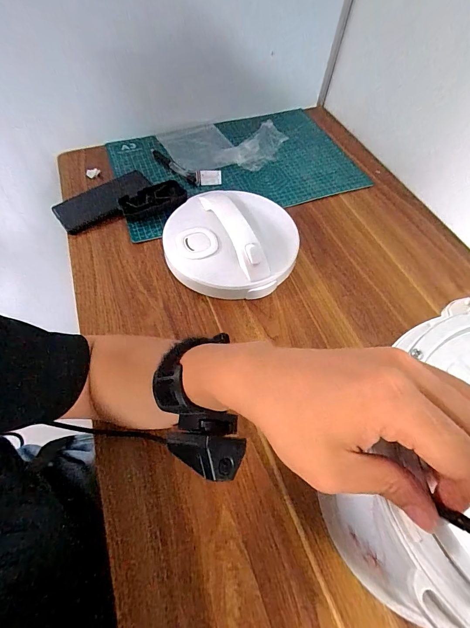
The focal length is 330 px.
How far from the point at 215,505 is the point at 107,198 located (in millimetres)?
482

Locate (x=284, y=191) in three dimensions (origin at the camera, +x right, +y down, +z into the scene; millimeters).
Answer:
(90, -220, 590)

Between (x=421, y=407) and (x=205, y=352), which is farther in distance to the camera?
(x=205, y=352)

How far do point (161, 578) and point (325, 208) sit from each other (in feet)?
1.78

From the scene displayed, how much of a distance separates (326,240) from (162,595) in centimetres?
48.0

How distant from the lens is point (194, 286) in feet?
1.49

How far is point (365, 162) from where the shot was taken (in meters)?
0.64

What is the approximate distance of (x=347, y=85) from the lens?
2.392ft

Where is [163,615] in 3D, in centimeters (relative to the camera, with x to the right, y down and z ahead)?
(-6.1, 25.8, 28.2)

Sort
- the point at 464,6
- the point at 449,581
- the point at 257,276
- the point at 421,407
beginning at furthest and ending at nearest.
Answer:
the point at 464,6 > the point at 257,276 > the point at 449,581 > the point at 421,407

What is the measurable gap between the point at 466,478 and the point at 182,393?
16.5cm

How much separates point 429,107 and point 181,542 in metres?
1.02

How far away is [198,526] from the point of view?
0.32 meters

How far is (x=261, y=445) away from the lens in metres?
0.36

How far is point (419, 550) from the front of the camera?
16.6cm

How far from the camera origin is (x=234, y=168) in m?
0.60

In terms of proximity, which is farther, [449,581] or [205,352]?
[205,352]

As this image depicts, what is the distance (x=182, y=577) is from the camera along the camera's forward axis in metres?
0.29

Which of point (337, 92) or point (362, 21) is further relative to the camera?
point (337, 92)

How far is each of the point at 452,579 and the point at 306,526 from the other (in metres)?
0.18

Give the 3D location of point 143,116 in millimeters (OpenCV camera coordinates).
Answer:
(-247, -530, 884)

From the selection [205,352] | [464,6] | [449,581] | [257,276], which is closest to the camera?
[449,581]

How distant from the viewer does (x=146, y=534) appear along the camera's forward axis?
31.0cm
